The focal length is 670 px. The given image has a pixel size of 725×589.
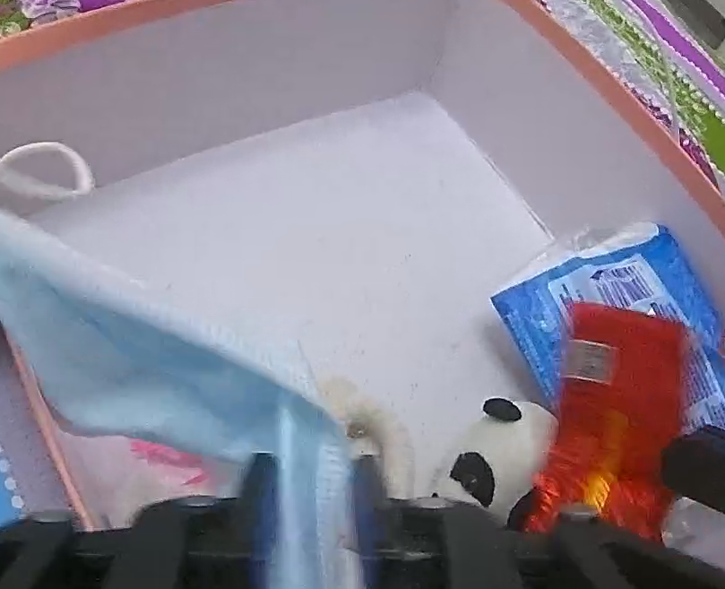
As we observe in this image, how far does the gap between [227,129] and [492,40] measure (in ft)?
0.55

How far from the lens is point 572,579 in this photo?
0.08m

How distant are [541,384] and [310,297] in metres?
0.13

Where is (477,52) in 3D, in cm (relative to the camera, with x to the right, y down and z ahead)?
(7.3, -15.1, 39.7)

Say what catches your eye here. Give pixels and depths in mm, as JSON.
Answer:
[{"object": "small panda plush", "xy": [486, 459], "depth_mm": 269}, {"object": "orange-rimmed white cardboard box", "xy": [658, 129], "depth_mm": 309}, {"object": "pale blue pleated face mask", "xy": [136, 352], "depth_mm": 142}]

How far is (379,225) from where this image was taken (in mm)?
386

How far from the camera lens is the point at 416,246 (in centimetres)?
38.4

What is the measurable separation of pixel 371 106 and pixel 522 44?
0.367 ft

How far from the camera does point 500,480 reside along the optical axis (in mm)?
265

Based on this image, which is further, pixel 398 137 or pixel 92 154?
pixel 398 137

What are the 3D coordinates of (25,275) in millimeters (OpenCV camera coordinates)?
(-71, -4, 130)

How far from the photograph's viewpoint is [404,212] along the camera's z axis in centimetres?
39.5

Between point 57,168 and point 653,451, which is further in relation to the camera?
point 57,168

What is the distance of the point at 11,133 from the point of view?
27.9 centimetres

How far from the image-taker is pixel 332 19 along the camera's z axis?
13.76 inches

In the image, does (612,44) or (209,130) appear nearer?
(209,130)

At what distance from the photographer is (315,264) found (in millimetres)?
362

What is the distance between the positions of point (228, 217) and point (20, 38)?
0.15m
